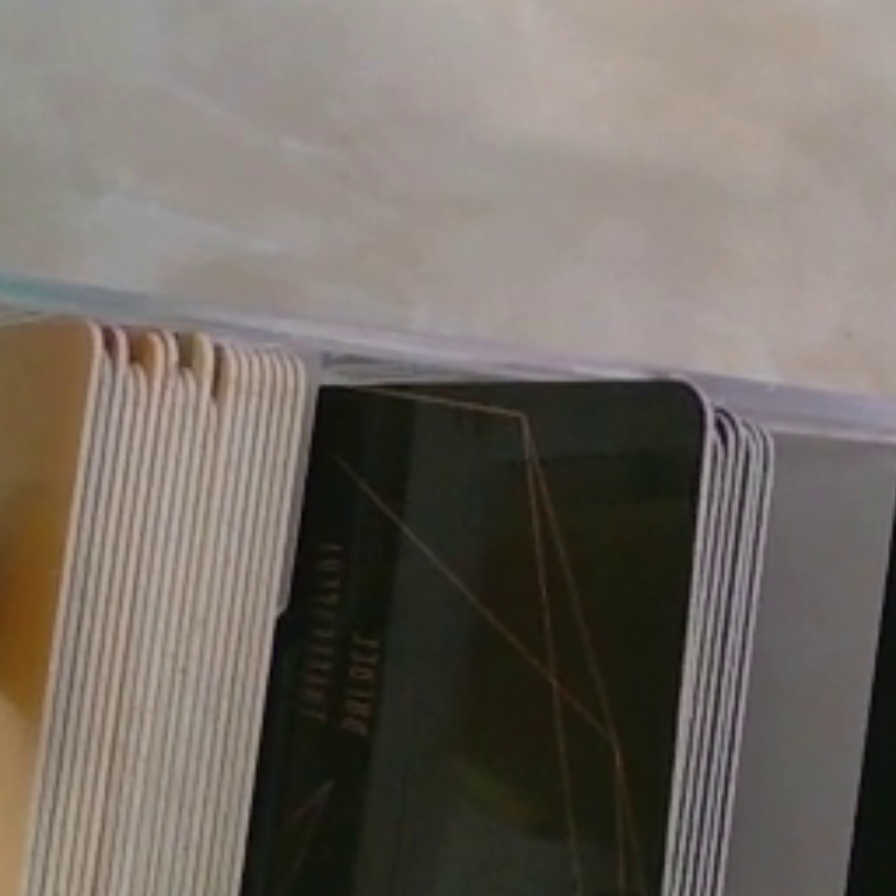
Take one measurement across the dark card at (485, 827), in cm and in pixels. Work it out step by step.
Actual span ≈ 3.2 cm
Endpoints: (257, 804), (664, 845)
Span in pixels = sqrt((664 - 257)^2 + (845 - 804)^2) = 409 px
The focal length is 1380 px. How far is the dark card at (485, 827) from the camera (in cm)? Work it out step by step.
Distance = focal length * actual span / span in pixels = 1380 * 3.2 / 409 = 10.8 cm
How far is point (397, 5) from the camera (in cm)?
16.5
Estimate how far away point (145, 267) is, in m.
0.157
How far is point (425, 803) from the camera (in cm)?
10.6
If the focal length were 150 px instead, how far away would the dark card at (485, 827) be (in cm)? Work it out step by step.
Distance = focal length * actual span / span in pixels = 150 * 3.2 / 409 = 1.2 cm
